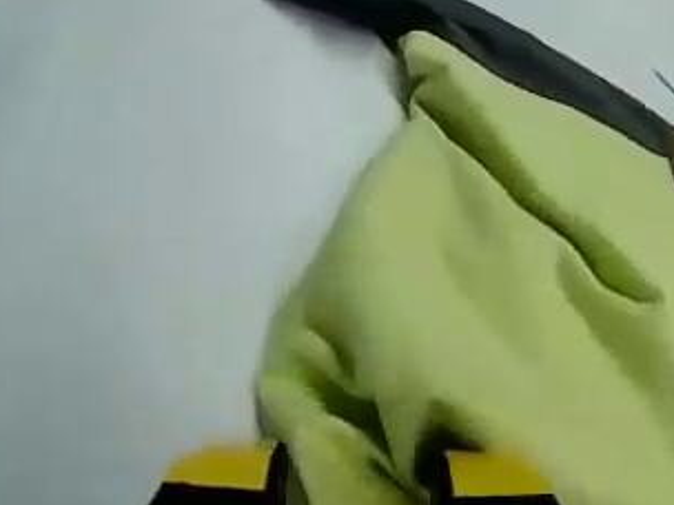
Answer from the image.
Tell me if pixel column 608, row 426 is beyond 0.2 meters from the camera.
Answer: no
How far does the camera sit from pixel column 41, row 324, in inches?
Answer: about 5.3 inches
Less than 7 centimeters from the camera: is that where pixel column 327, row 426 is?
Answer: no
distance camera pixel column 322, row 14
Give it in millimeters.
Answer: about 268 millimeters
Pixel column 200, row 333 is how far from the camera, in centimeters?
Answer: about 14.4 centimeters
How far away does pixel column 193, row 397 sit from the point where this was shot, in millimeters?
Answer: about 132 millimeters
